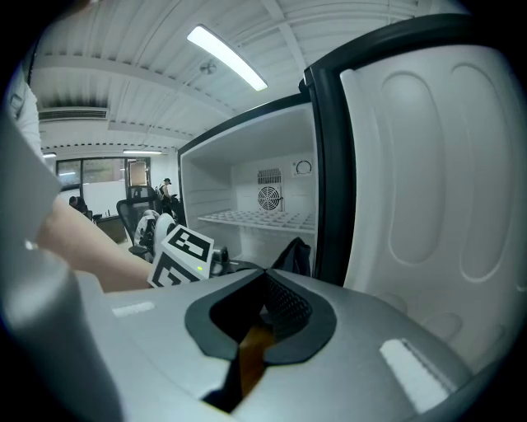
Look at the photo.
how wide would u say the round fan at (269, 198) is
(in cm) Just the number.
8.1
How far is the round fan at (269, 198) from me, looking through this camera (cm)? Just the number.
41.9
